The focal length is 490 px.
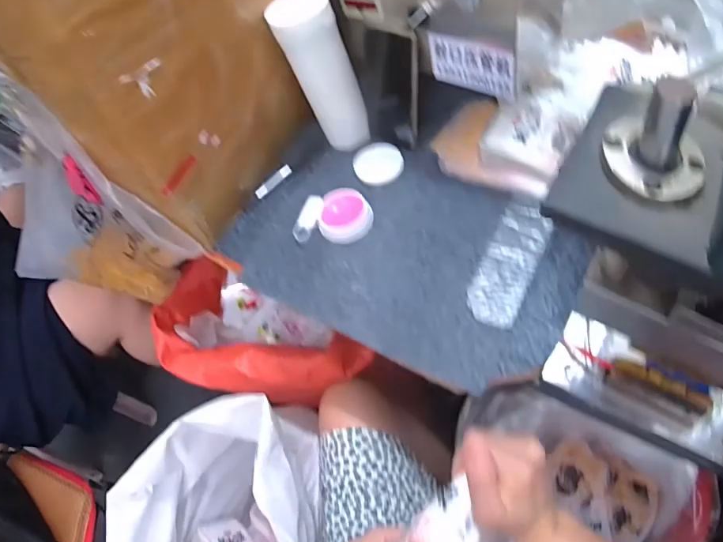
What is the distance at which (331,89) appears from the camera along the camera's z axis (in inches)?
21.07

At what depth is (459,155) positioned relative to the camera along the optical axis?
1.780 ft

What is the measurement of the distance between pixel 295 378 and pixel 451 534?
1.285 ft

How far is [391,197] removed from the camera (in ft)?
1.838

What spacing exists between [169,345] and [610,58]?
73.1cm

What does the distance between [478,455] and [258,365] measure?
0.443m

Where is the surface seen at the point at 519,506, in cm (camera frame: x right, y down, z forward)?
(9.9, 15.3, 27.6)

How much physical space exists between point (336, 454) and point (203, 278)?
1.311 feet

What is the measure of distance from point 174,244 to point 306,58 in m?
0.257

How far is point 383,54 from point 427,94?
0.077 meters

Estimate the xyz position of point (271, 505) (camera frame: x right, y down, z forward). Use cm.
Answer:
(-11.3, 27.1, 51.6)

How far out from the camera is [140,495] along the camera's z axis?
0.578m

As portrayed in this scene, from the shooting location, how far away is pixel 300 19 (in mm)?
441

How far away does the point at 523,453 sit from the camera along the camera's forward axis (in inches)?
11.56

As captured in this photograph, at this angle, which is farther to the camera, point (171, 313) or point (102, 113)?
point (171, 313)

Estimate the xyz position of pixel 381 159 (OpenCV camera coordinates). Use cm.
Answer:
(2.2, -13.3, 57.1)

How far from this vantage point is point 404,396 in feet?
2.373

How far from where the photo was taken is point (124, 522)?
55.9cm

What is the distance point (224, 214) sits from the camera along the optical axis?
0.576 meters
